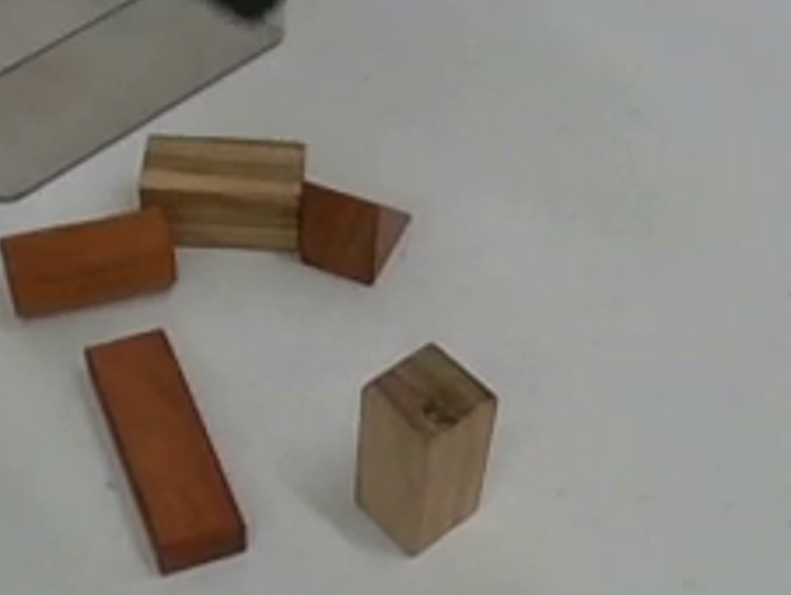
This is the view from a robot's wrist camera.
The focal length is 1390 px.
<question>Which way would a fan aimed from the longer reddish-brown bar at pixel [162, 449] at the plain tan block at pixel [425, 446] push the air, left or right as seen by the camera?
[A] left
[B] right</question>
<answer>B</answer>
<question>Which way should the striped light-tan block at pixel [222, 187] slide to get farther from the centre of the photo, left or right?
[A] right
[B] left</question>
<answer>B</answer>
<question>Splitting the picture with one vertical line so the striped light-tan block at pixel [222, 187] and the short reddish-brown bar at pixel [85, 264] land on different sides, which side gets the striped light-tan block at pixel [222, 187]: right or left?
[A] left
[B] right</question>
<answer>B</answer>
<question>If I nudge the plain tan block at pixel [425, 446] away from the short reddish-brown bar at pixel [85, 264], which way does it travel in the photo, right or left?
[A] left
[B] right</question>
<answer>B</answer>
